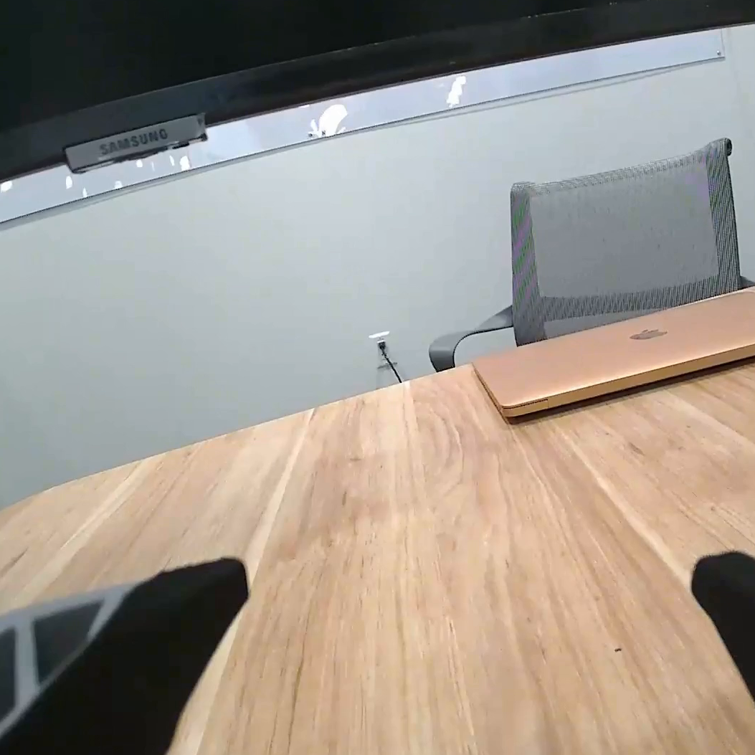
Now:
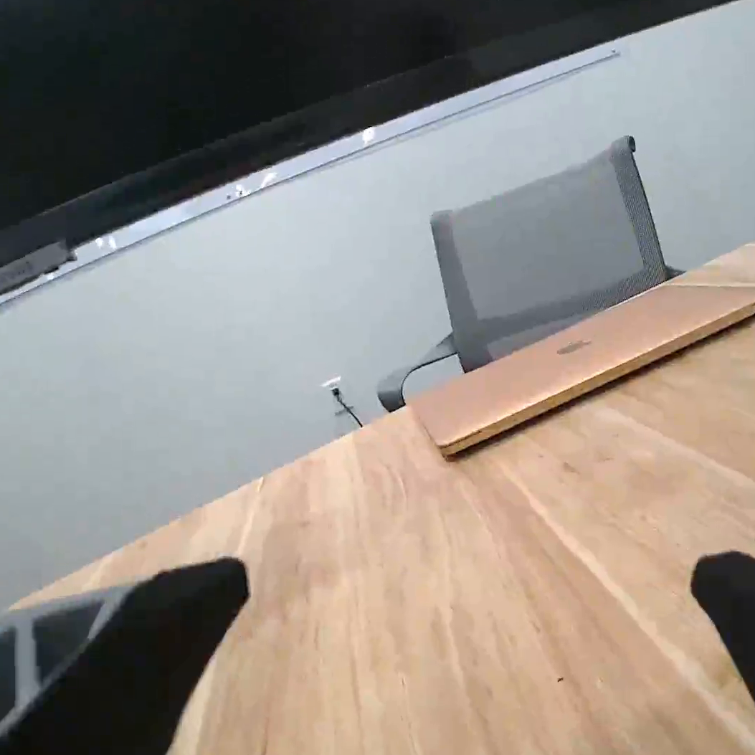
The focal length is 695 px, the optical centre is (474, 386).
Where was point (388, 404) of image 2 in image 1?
[439, 364]
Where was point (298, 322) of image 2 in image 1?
[357, 270]
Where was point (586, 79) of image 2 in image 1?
[687, 77]
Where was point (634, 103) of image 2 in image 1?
[734, 108]
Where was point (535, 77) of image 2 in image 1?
[636, 66]
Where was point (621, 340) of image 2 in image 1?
[699, 335]
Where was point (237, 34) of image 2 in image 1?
out of view
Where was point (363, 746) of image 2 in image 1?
[406, 681]
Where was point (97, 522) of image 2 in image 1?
[129, 431]
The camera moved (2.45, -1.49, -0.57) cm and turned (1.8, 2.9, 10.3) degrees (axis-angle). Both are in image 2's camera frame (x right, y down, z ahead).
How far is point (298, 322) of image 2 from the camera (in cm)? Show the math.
In image 1: (357, 270)
Lens distortion: small
With the camera's turn undone = (357, 270) rotated by (-1.8, -2.9, -10.3) degrees = (304, 317)
Disparity in x = 304 − 298 = 6 px, too small to triangulate
Estimated depth ≈ 240.2 cm
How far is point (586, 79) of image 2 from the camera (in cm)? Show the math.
In image 1: (687, 77)
Lens distortion: too large to triangulate
Estimated depth ≈ 241.2 cm
